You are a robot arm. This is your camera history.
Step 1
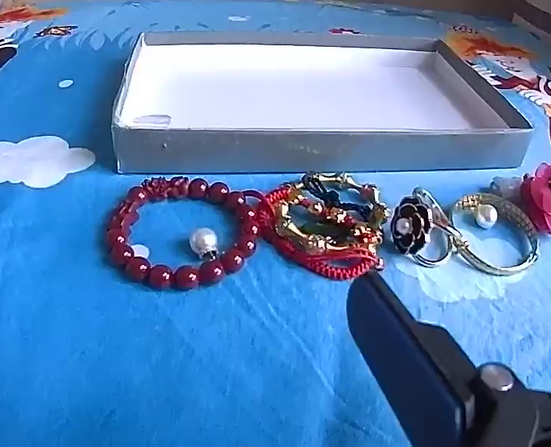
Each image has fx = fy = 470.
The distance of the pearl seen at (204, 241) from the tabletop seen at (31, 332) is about 94 mm.
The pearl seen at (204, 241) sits 233 mm from the camera.
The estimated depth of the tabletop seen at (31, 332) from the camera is 187 mm.
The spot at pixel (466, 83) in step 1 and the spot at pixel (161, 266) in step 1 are 321 mm apart.
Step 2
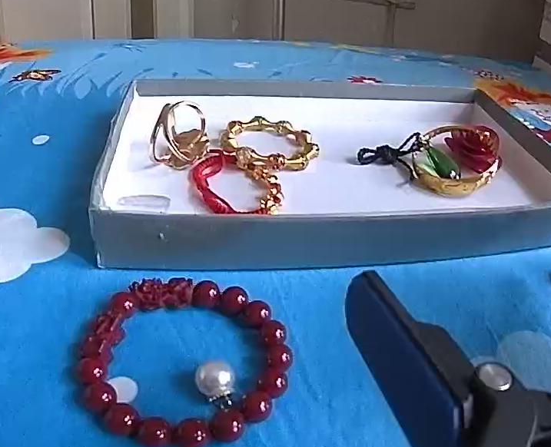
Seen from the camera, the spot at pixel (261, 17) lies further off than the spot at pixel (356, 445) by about 717 mm.
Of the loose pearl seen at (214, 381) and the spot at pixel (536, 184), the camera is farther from the spot at pixel (536, 184).
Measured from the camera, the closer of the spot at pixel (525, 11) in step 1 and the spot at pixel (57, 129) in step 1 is the spot at pixel (57, 129) in step 1.
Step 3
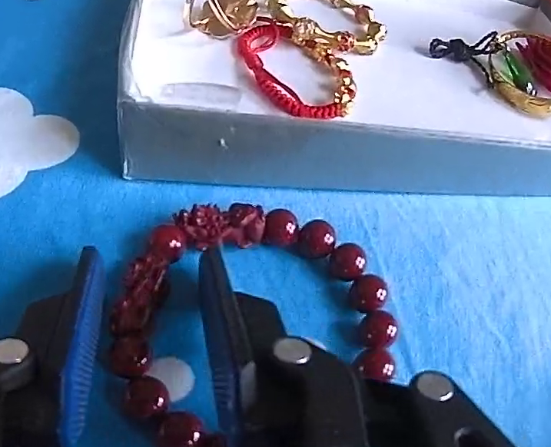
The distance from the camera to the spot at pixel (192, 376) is 118 mm.
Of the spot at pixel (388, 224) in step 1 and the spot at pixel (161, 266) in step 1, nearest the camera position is the spot at pixel (161, 266) in step 1.
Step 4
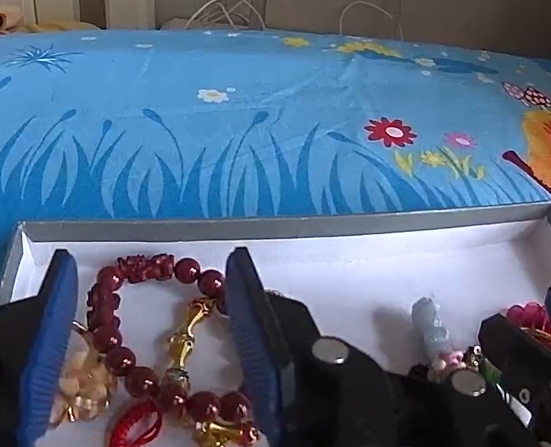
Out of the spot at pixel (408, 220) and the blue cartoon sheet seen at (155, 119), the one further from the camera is the blue cartoon sheet seen at (155, 119).
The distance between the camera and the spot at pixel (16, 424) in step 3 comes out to 63 mm.
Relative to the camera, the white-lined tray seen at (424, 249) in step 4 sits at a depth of 245 mm.
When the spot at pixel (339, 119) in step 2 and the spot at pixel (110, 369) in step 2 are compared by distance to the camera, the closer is the spot at pixel (110, 369) in step 2.
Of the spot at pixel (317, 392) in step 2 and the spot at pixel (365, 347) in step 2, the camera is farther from the spot at pixel (317, 392) in step 2.
